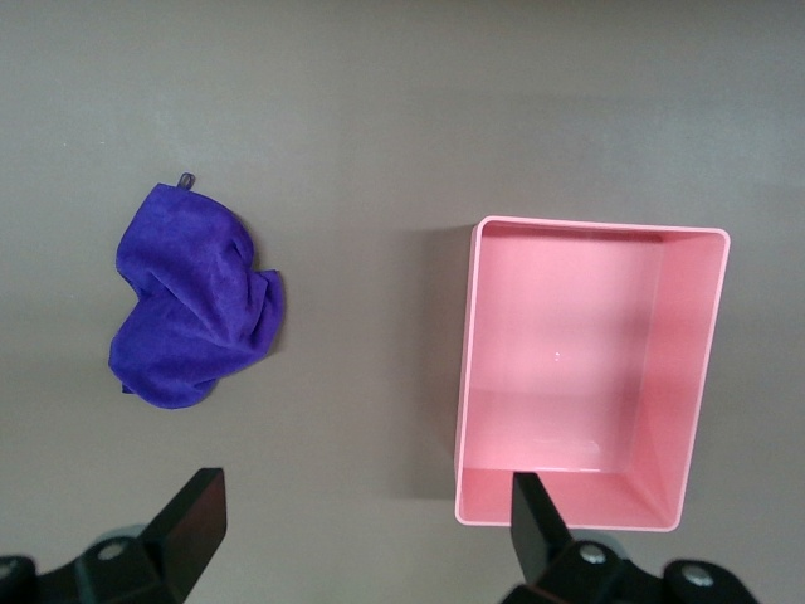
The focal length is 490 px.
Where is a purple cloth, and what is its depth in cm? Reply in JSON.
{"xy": [205, 320], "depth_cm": 53.5}
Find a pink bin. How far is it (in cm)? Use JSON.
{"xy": [591, 315], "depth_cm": 56.9}
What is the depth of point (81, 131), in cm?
52.9
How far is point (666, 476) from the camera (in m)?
0.537
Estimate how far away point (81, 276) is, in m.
0.561
